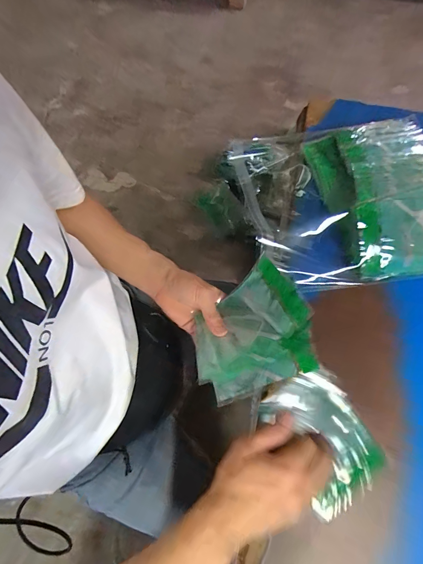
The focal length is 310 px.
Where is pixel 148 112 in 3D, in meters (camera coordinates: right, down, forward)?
(-0.349, -0.935, 1.686)

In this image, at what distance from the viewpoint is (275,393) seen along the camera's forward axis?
0.393 metres

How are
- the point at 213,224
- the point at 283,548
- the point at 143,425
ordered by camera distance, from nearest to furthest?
the point at 283,548 < the point at 143,425 < the point at 213,224

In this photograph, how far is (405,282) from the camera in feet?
1.389

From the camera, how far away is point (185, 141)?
1.578m

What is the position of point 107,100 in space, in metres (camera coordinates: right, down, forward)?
(-0.577, -1.004, 1.692)

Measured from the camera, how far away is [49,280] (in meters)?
0.289

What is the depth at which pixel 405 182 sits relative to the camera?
43.0 centimetres

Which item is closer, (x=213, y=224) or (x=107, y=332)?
(x=107, y=332)

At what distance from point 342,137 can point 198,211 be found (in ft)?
3.000

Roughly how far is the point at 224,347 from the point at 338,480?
8.07 inches

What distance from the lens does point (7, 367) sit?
25.4cm

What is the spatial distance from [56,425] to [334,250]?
0.417 m

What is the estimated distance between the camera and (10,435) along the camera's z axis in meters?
0.276

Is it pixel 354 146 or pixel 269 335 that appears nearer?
pixel 269 335

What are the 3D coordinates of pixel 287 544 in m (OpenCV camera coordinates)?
(0.084, 0.290, 0.338)

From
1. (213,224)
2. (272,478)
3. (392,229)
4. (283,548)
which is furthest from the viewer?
(213,224)

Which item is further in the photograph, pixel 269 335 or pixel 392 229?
pixel 392 229

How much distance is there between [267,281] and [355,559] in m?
0.322

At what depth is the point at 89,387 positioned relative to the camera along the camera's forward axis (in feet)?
1.268

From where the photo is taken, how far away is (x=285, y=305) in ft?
1.215

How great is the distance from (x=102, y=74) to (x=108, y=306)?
1853 mm

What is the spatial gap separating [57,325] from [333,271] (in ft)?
1.182
